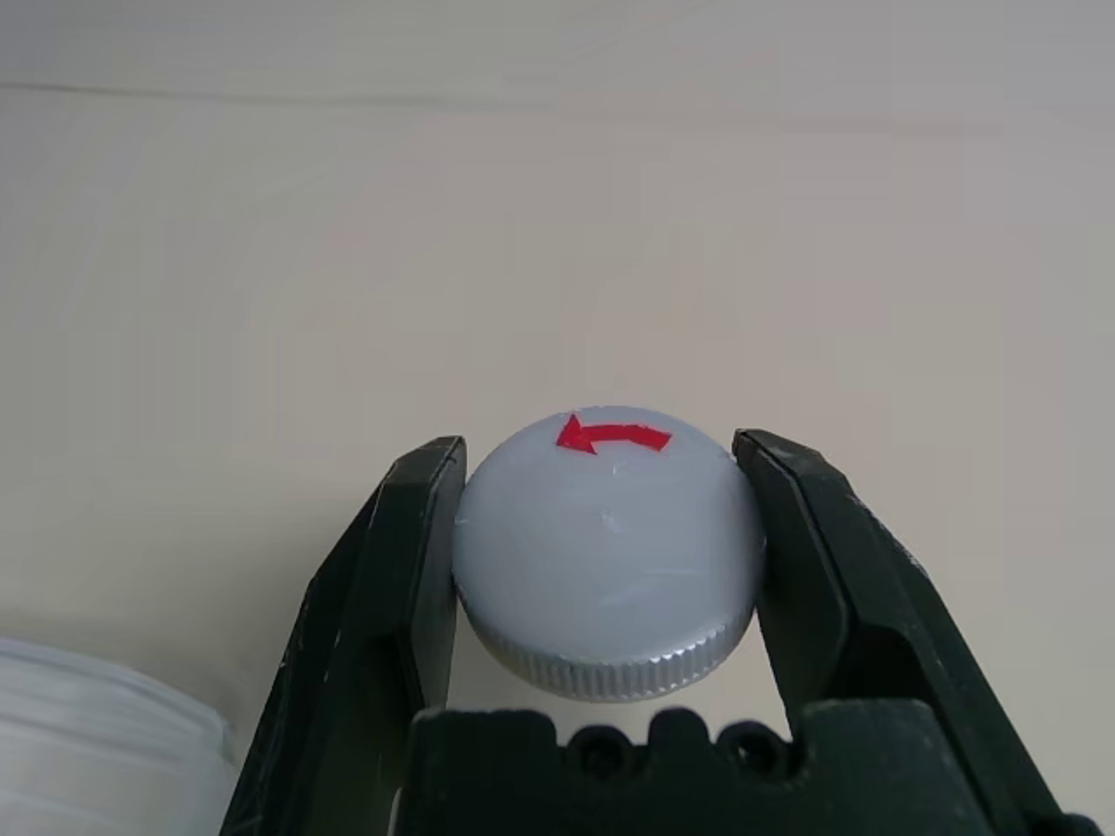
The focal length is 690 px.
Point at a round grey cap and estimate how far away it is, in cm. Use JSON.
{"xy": [610, 558], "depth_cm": 10.1}
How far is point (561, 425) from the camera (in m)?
0.124
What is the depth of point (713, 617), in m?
0.096
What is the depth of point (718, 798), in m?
0.056
